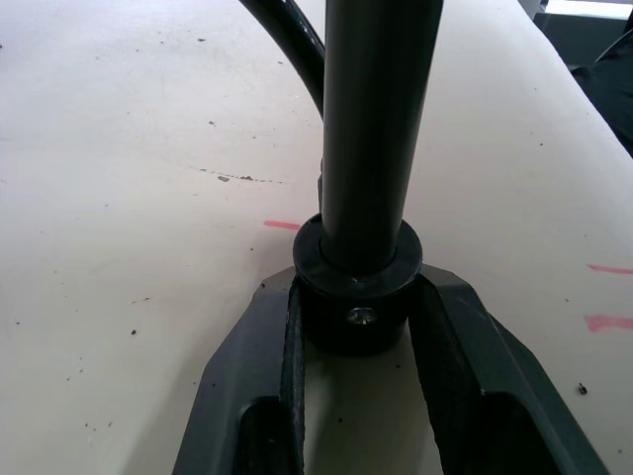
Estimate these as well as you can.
camera range to the surface at column 544, row 322	4 inches.
the surface at column 372, row 278 vs the surface at column 112, row 208 nearer	The surface at column 372, row 278.
straight-line distance the surface at column 544, row 322 to the hand pump at column 375, row 147	3 inches.
the surface at column 104, row 230 camera range	5 inches.
